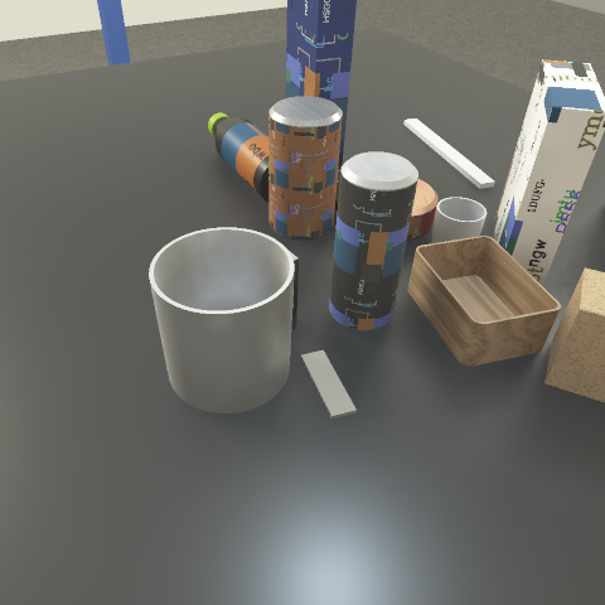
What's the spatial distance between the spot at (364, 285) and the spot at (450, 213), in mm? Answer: approx. 184 millimetres
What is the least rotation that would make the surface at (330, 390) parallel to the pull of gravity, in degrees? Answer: approx. 90 deg
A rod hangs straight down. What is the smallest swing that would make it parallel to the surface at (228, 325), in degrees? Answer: approx. 0 deg
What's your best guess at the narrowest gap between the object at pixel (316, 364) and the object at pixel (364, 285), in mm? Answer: approx. 32 millimetres
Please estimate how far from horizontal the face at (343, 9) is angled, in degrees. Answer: approx. 90 deg
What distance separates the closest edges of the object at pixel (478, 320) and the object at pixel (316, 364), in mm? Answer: approx. 95 millimetres
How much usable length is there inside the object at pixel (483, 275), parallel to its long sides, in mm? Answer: approx. 98 millimetres
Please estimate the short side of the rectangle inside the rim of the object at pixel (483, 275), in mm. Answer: approx. 68 millimetres
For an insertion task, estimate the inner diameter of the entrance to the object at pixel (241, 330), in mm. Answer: approx. 89 millimetres
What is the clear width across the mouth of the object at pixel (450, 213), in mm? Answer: approx. 42 millimetres
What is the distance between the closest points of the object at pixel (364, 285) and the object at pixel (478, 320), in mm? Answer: approx. 25 millimetres
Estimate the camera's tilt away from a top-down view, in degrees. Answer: approx. 50 deg
